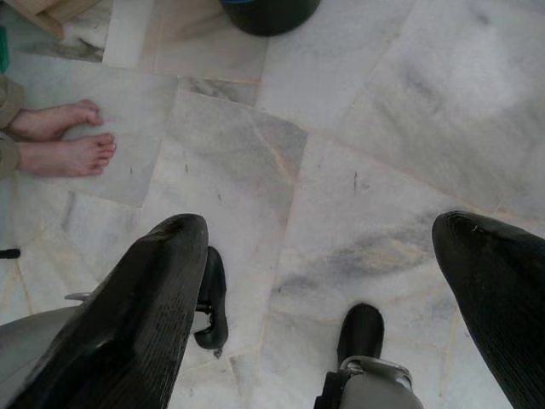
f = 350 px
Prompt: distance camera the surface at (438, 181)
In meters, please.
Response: About 0.65 meters from the camera.

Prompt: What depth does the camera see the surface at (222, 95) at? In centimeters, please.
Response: About 77 centimeters.

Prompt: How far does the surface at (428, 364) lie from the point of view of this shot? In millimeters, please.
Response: The surface at (428, 364) sits about 608 millimeters away.

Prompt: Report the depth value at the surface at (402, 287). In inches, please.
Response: Its depth is about 25 inches.

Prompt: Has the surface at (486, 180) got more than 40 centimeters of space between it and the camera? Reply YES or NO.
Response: YES

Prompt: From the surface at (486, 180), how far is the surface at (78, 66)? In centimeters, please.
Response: Approximately 98 centimeters.

